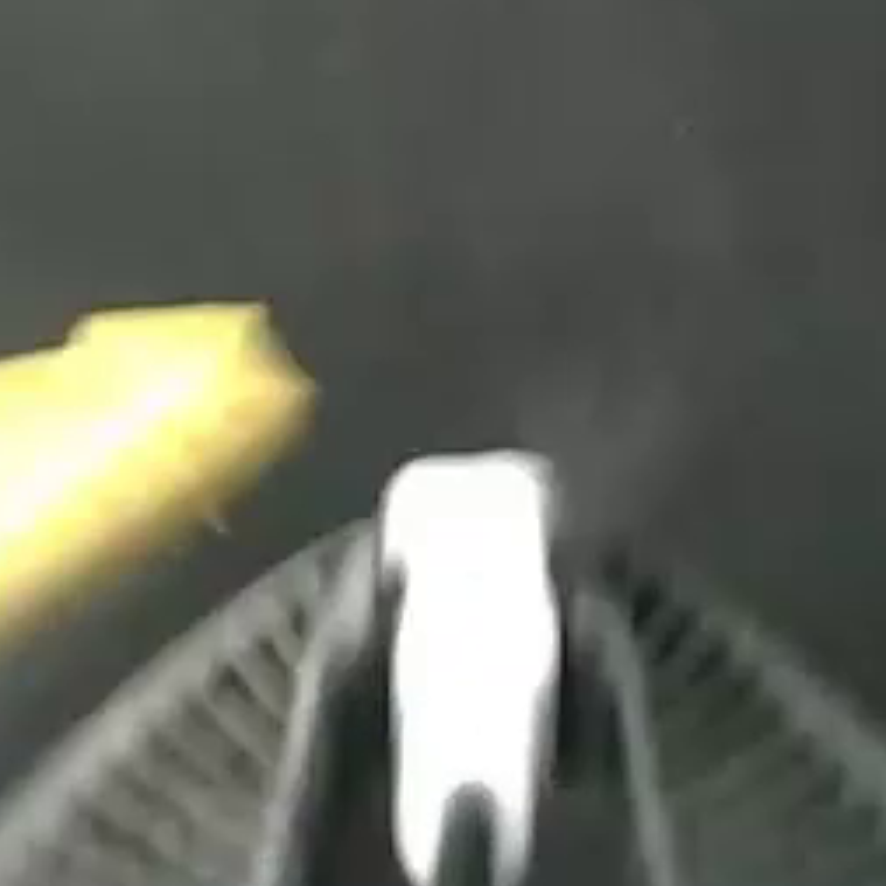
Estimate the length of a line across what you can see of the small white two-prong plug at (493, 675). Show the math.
Real span ≈ 1.2 cm
Opposite edges: (390, 680), (558, 673)
Span in pixels = sqrt((558 - 390)^2 + (680 - 673)^2) = 168 px
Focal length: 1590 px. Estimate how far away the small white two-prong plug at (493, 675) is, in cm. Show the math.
Depth = focal length * real span / span in pixels = 1590 * 1.2 / 168 = 11.4 cm
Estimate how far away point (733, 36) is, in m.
0.252
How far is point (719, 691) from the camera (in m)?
0.111
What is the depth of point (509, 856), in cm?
11.4
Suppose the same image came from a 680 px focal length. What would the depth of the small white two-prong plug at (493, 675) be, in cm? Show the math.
Depth = focal length * real span / span in pixels = 680 * 1.2 / 168 = 4.9 cm
